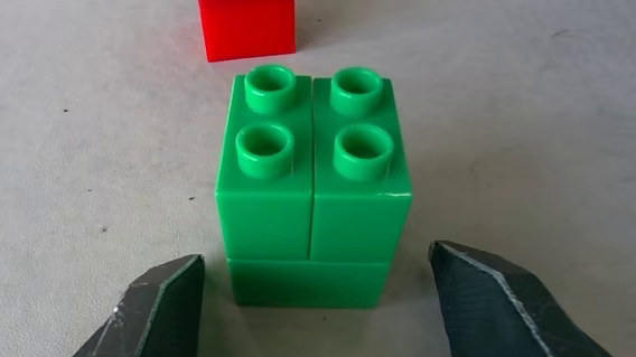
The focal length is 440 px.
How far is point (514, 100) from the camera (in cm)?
13.7
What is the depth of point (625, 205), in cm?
11.2
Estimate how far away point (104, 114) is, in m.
0.136
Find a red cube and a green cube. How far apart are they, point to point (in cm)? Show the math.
Red cube: at (246, 18), depth ≈ 14.1 cm
Green cube: at (318, 214), depth ≈ 7.6 cm
Difference in the image plane ≈ 7.0 cm
Depth difference = 14.1 − 7.6 = 6.5 cm
Distance = √(difference in the image plane² + depth difference²) = √(7.0² + 6.5²) = 9.6 cm
